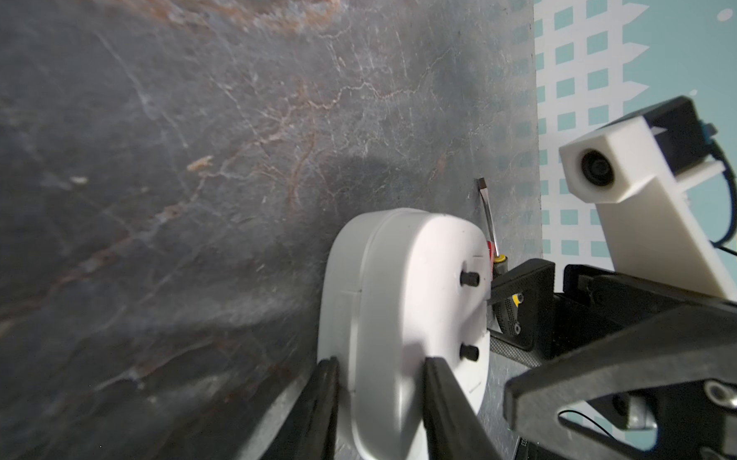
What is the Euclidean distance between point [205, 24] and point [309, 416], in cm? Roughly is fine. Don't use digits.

ten centimetres

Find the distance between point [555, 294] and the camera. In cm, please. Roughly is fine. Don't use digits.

nineteen centimetres

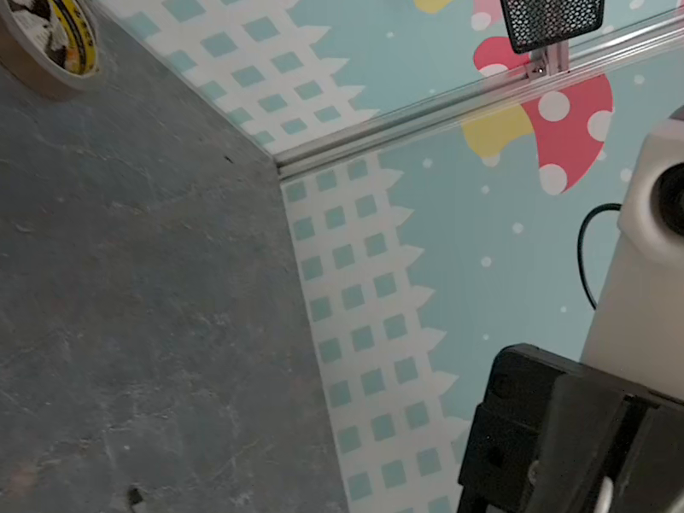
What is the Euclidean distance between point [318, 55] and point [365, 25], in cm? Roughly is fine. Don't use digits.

seven centimetres

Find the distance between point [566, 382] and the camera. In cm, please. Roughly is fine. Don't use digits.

fifteen centimetres

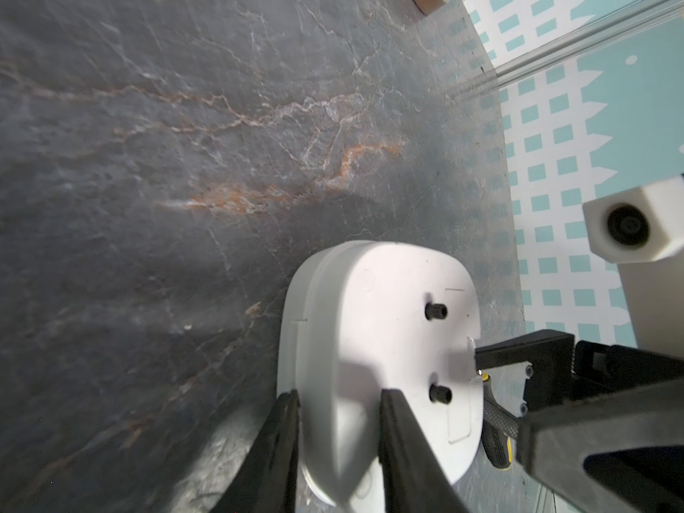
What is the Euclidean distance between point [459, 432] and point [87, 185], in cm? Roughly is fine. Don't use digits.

sixteen centimetres

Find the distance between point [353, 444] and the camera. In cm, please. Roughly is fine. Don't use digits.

eight centimetres

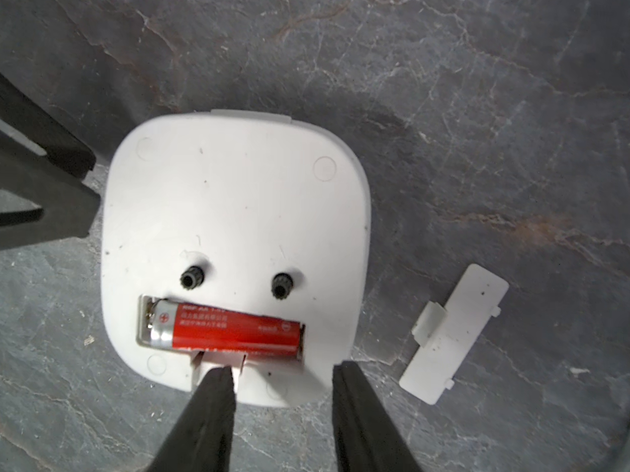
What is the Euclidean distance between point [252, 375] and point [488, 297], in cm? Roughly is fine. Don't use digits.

ten centimetres

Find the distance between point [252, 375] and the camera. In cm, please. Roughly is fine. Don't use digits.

twelve centimetres

